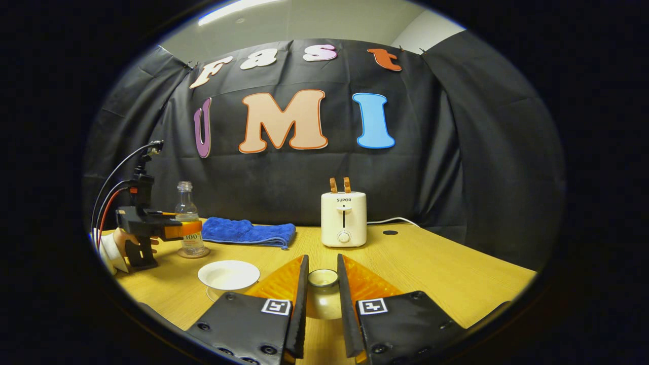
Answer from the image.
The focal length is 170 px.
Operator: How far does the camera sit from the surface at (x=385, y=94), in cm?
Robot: 63.6
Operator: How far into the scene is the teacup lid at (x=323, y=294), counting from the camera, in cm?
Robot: 9.6
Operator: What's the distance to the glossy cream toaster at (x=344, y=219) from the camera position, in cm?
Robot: 42.9
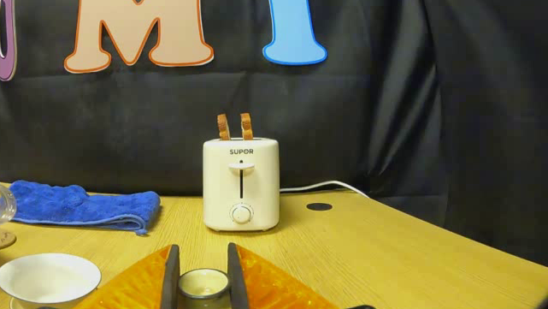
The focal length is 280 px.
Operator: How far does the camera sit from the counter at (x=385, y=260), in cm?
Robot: 33.1
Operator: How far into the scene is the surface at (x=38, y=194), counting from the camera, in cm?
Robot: 43.1
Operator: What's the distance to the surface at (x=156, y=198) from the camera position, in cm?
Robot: 56.2
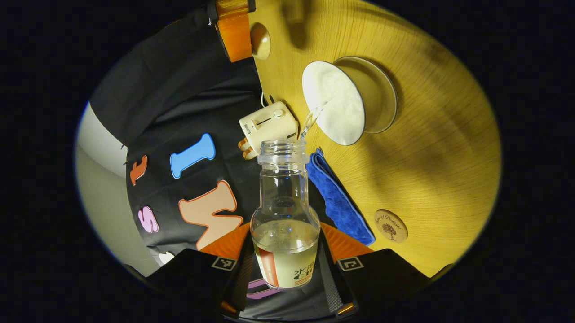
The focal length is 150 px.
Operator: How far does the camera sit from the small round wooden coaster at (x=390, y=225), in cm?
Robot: 16.9
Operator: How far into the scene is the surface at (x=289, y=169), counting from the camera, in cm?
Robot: 9.5
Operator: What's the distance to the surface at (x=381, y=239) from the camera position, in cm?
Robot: 21.6
